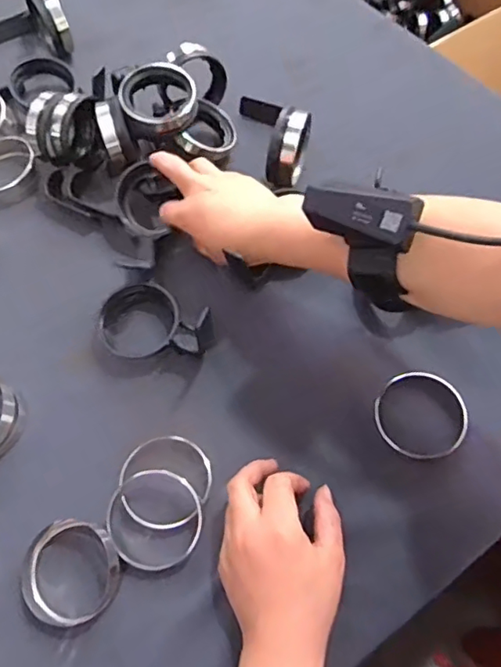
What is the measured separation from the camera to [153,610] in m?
0.40

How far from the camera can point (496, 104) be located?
592 mm

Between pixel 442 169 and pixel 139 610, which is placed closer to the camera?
pixel 139 610

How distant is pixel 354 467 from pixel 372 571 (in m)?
0.08

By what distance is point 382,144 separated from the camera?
63.7cm

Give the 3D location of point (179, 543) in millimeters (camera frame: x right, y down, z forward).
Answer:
(-54, 162, 427)

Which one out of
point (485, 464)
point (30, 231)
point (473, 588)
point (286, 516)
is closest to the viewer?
point (286, 516)

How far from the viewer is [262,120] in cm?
61.0

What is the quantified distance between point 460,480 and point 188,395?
22.7 centimetres

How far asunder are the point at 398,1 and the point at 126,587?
4.057ft

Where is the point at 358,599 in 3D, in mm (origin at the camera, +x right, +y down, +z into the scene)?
(77, 191, 399)

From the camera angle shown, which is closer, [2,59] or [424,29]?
[2,59]

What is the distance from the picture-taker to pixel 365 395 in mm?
455

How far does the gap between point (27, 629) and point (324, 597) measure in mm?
222

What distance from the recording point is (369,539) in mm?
416

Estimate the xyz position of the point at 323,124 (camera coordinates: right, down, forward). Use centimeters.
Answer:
(8.4, -24.0, 64.4)

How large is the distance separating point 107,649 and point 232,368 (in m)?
0.23

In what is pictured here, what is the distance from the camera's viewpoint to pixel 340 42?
64.4 centimetres

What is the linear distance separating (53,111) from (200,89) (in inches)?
6.03

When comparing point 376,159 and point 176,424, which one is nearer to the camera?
point 176,424

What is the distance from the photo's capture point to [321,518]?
396mm

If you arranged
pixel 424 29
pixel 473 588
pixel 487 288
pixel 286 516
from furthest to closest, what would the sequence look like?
pixel 424 29 → pixel 473 588 → pixel 286 516 → pixel 487 288

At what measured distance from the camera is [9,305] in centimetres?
52.8
